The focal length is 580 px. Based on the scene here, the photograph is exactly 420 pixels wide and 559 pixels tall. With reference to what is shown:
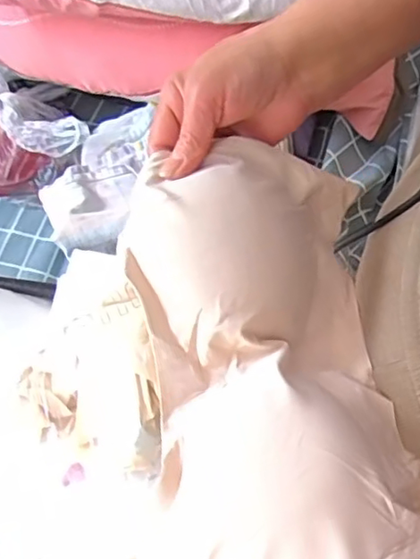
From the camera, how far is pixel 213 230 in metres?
0.343

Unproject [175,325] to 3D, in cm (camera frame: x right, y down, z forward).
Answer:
(-2.0, 2.9, 35.2)

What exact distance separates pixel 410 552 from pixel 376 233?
0.722 feet

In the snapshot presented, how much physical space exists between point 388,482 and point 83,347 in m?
0.319

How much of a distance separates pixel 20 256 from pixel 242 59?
58.7cm

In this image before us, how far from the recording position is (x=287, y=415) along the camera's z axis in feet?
0.950

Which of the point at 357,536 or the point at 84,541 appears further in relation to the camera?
the point at 84,541

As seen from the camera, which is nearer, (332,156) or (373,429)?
(373,429)

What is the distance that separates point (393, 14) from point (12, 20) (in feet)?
1.956

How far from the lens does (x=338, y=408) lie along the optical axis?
0.305 meters

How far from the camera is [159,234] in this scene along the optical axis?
13.72 inches

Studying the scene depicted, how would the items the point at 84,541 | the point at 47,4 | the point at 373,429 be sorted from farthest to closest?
the point at 47,4, the point at 84,541, the point at 373,429

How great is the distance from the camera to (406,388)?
0.329m

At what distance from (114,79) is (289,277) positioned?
504 millimetres

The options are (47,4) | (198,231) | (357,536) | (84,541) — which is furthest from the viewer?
(47,4)

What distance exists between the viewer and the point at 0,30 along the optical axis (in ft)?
2.704

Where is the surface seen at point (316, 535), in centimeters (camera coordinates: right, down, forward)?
(4.8, 11.5, 24.5)

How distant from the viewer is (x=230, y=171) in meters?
0.365

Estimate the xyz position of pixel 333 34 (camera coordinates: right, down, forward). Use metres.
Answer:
(0.074, -0.142, 0.353)

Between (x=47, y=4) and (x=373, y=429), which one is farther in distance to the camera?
(x=47, y=4)

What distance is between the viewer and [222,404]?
1.079ft

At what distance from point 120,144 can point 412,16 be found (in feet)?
1.760

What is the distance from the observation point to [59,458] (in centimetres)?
50.8
